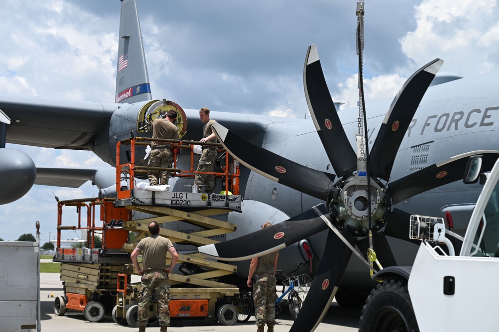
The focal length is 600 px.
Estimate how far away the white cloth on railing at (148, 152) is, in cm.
1063.3
